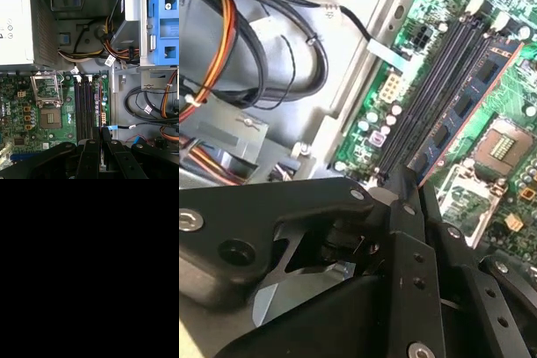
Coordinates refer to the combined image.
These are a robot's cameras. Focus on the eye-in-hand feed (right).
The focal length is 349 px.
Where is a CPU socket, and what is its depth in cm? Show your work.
Pixel: (497, 147)
Endpoints: (490, 169), (516, 126)
Span in pixels = sqrt((516 - 490)^2 + (169 - 126)^2) = 50 px
Physical span ≈ 4.0 cm
Depth = focal length * physical span / span in pixels = 349 * 4.0 / 50 = 27.9 cm
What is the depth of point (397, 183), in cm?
14.7
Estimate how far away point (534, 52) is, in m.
0.254
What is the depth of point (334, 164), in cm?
29.5
